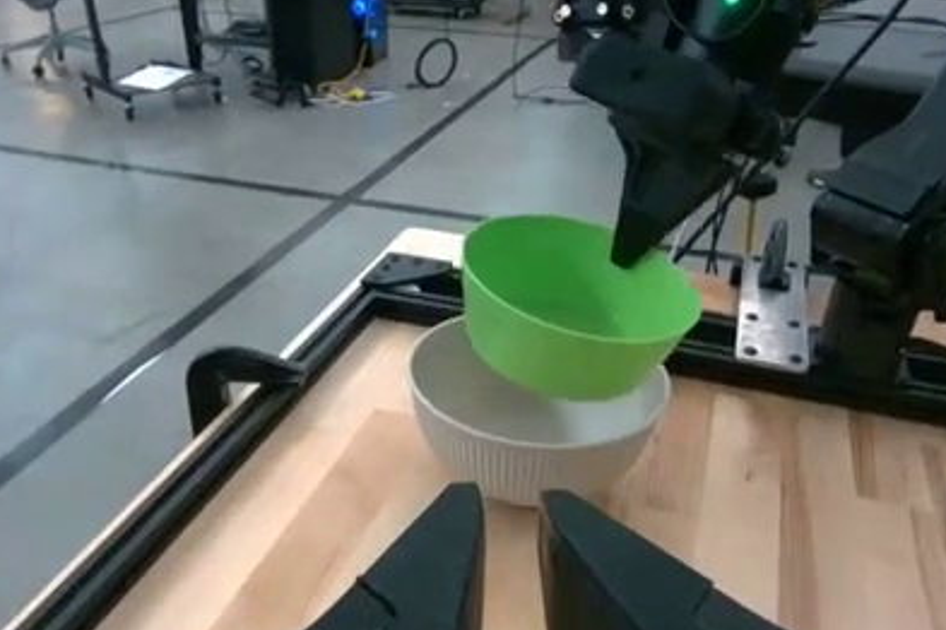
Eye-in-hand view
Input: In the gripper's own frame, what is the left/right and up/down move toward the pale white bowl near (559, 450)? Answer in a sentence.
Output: It's 4.8 cm to the right and 10.9 cm down in the gripper's frame.
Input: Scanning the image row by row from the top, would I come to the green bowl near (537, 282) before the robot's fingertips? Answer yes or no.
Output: Yes.
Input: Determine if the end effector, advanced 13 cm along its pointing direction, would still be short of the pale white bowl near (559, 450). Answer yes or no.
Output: Yes
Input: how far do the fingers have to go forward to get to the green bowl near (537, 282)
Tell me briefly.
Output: 32.5 cm more.
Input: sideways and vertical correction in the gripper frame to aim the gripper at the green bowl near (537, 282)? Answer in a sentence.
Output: Move the gripper 4.2 cm to the right and 3.9 cm down.
